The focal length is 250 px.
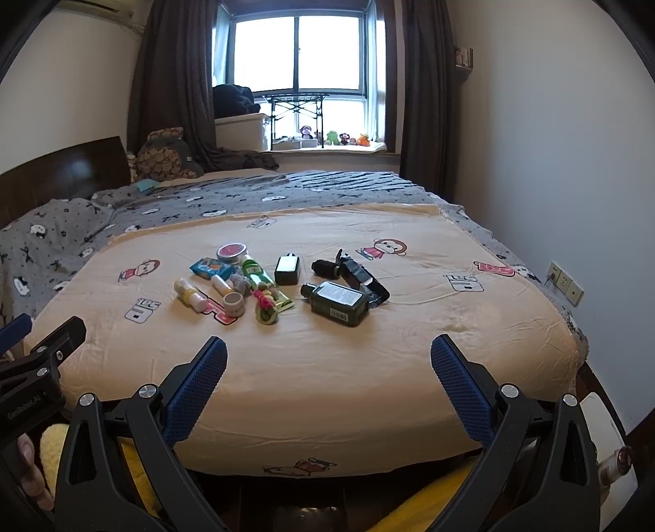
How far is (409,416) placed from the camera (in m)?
0.247

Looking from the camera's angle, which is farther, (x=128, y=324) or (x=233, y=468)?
(x=128, y=324)

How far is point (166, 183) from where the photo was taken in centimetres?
135.5

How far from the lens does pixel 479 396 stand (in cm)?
6.7

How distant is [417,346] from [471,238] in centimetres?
43.9

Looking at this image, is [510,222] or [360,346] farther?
[510,222]

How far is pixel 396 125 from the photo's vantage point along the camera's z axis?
1640 mm

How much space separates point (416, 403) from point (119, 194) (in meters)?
1.570

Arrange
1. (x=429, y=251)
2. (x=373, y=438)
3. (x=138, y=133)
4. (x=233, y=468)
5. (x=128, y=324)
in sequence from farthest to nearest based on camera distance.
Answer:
1. (x=138, y=133)
2. (x=429, y=251)
3. (x=128, y=324)
4. (x=233, y=468)
5. (x=373, y=438)

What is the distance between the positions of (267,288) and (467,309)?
326 millimetres

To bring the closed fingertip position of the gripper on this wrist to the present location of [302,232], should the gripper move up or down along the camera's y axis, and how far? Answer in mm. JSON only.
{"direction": "up", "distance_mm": 131}

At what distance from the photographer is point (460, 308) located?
364 millimetres

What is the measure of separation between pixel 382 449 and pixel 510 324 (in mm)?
272

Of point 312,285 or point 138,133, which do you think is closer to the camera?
point 312,285

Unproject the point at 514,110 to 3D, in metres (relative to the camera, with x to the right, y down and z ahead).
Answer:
(1.114, -0.946, 0.957)

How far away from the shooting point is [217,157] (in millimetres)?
1597

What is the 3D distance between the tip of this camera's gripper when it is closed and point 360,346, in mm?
198

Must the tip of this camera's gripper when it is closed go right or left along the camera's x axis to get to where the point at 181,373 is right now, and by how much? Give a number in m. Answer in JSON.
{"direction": "left", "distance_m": 0.056}

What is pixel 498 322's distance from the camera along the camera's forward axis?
326mm

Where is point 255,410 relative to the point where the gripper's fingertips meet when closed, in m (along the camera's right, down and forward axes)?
(-0.083, 0.124, 0.117)

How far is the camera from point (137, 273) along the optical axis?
48.3cm

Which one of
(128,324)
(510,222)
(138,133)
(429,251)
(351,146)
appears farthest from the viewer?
(351,146)

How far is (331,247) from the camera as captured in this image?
22.18 inches

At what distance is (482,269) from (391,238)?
236mm

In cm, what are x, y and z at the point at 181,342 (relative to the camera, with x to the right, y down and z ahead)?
(-20.9, 10.6, 30.9)

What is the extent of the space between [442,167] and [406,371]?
180.7 cm

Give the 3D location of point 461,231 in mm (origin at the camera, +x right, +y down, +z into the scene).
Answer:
(380, -106, 634)
